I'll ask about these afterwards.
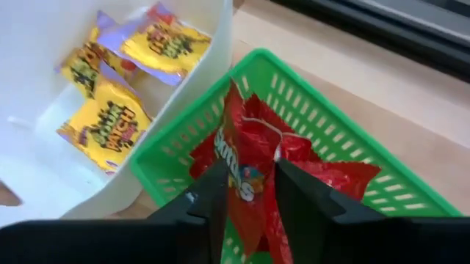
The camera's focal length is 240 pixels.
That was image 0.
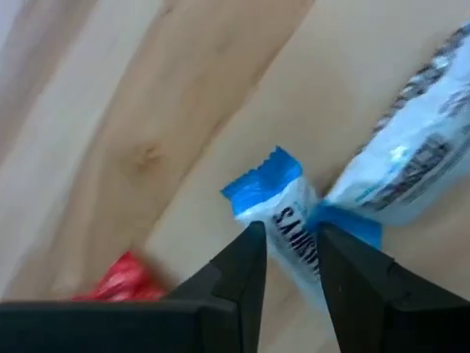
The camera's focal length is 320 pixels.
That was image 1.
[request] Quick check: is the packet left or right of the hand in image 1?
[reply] right
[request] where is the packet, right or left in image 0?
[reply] left
